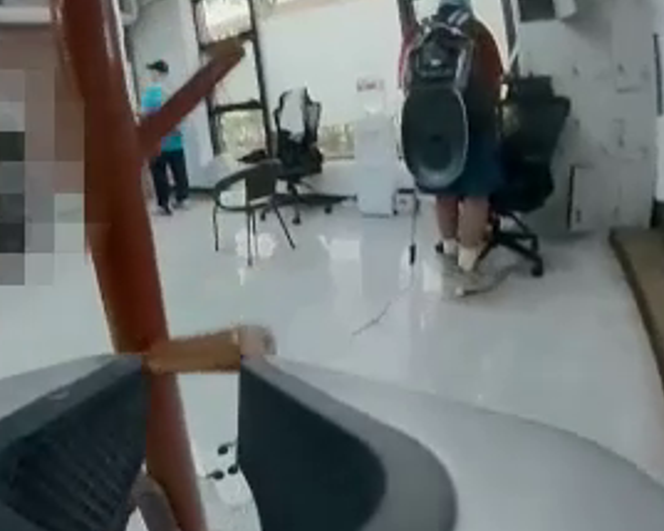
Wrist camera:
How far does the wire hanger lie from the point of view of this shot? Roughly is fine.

This image doesn't seem to have a wire hanger in it.

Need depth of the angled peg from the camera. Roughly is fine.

About 0.2m

